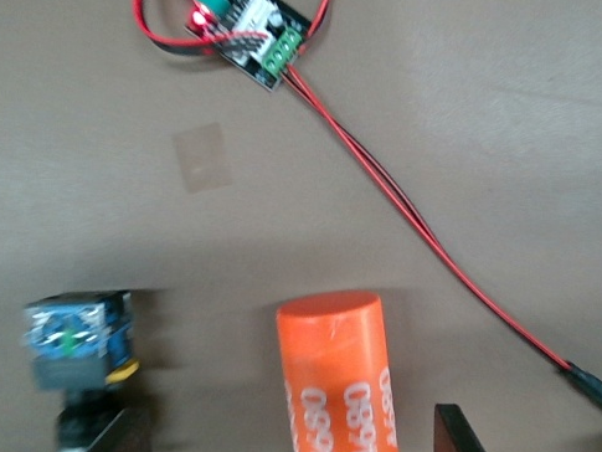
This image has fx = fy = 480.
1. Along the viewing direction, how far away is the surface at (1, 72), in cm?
23.4cm
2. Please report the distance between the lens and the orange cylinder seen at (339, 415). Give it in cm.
18.7cm
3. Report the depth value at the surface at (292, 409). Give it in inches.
7.8in
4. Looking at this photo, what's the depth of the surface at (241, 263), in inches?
9.2in
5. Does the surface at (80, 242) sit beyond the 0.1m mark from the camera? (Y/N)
Y
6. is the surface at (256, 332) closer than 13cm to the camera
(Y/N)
N
